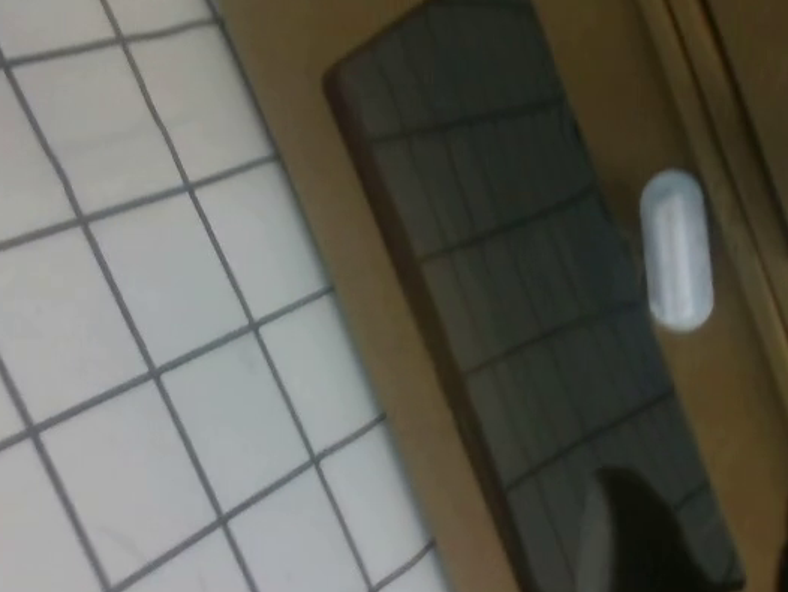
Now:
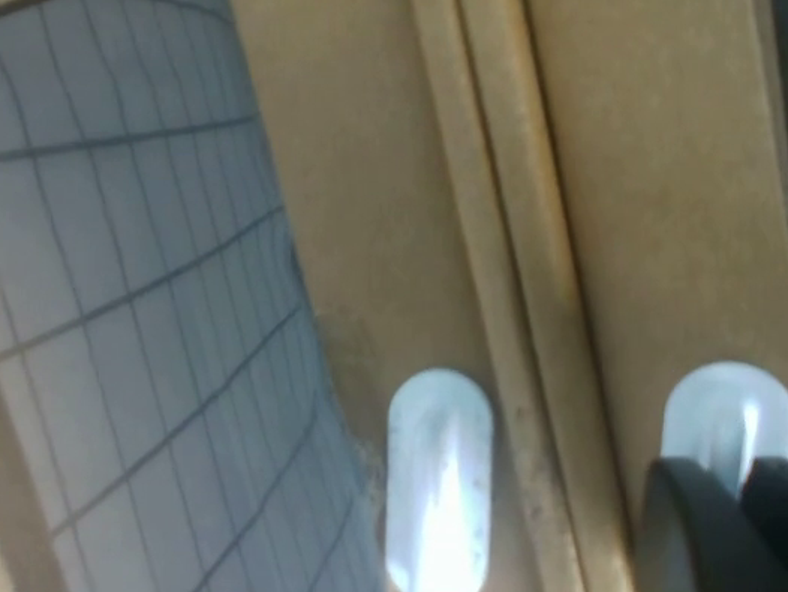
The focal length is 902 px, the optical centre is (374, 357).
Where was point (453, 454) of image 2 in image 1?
[681, 223]
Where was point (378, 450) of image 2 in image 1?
[635, 230]
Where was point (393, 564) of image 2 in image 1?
[652, 300]
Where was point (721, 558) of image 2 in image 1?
on the gripper
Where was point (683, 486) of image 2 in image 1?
on the gripper
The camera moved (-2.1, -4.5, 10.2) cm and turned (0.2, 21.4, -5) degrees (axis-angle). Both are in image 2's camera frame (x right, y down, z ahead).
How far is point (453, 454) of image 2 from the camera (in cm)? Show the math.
Same point in image 1: (681, 223)
Lens distortion: small
Corrected for the turn = (681, 223) rotated by (-0.2, -21.4, 5) degrees = (343, 245)
Shift in y = 245 - 454 = -209 px
Pixels from centre = 245 - 357 = -112 px
Depth = (focal length * move down - pixels from centre * move ahead) / shift = (902 * (-4.5) - (-112) * 10.2) / (-209) = (-4059 - (-1142.4)) / (-209) = -2916.6 / (-209) = 14.0 cm
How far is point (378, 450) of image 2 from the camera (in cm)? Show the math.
Same point in image 1: (635, 230)
Lens distortion: small
Corrected for the turn = (635, 230) rotated by (-0.2, -21.4, 5) degrees = (301, 246)
Shift in y = 246 - 450 = -204 px
Pixels from centre = 246 - 357 = -111 px
Depth = (focal length * move down - pixels from centre * move ahead) / shift = (902 * (-4.5) - (-111) * 10.2) / (-204) = (-4059 - (-1132.2)) / (-204) = -2926.8 / (-204) = 14.3 cm
